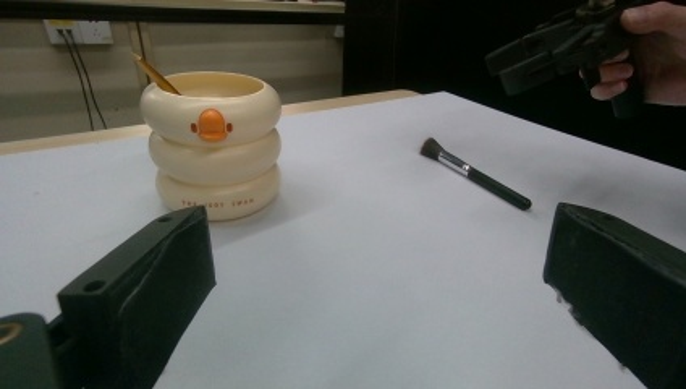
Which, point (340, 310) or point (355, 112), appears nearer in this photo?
point (340, 310)

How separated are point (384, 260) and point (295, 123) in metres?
0.282

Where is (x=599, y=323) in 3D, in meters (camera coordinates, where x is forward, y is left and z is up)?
(0.072, -0.053, -0.027)

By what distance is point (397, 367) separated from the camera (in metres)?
0.187

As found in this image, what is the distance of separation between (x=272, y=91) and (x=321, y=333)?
182 millimetres

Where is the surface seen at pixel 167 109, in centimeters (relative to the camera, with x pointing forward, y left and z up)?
(23.2, 11.6, 5.6)

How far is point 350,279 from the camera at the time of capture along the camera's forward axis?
239 millimetres

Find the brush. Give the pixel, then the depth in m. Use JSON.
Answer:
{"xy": [476, 174], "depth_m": 0.379}

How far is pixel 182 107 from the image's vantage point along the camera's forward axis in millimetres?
230

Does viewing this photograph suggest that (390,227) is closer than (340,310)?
No

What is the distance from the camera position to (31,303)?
200mm

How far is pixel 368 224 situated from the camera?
29.6 centimetres

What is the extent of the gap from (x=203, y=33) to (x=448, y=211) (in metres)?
1.449

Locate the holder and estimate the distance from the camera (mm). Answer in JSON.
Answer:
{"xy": [212, 146], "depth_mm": 245}

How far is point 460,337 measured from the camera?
0.207m

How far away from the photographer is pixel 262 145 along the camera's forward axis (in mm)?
270

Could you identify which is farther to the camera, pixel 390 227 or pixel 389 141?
pixel 389 141

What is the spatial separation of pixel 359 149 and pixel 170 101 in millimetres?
237

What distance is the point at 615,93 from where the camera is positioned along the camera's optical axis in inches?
13.25
